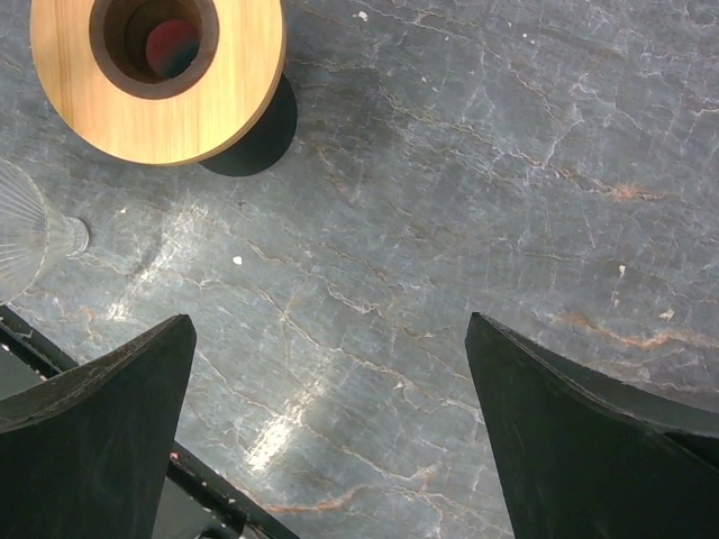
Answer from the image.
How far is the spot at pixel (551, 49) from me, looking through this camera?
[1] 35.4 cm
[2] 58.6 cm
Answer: 1
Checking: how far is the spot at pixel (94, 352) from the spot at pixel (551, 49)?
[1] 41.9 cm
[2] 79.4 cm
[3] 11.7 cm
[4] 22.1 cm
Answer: 1
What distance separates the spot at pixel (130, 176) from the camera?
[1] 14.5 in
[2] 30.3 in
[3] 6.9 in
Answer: 1
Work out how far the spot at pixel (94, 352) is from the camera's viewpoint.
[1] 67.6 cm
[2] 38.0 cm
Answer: 2
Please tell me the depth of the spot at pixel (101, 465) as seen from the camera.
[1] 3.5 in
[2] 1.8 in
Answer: 1
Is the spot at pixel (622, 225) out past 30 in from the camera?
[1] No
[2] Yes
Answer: 1
